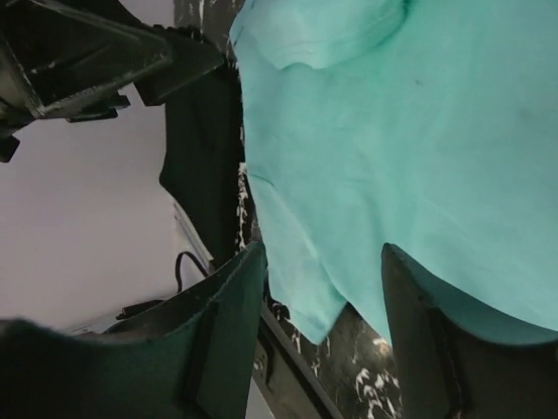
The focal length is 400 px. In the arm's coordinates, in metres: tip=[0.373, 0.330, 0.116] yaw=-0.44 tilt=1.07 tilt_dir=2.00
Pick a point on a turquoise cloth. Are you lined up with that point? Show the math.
Turquoise cloth: at (445, 109)
Where the gripper would land if lowered vertically: (480, 205)
Error right in the image ≈ -0.025 m
Error up in the image ≈ 0.048 m
Image right, in the arm's axes = (cos(yaw), sin(yaw)) = (cos(-0.44), sin(-0.44)) = (0.905, -0.426)
Image up, in the arm's axes = (-sin(yaw), cos(yaw)) = (0.426, 0.905)
Move = error right · image right + error up · image up = -0.025 · (0.905, -0.426) + 0.048 · (0.426, 0.905) = (-0.002, 0.054) m
Goal = tip + move = (0.373, 0.330) + (-0.002, 0.054) = (0.371, 0.384) m
Length of the move = √((-0.002)² + 0.054²) = 0.054 m
Lined up (within 0.02 m)? 0.054 ≥ 0.02, so no
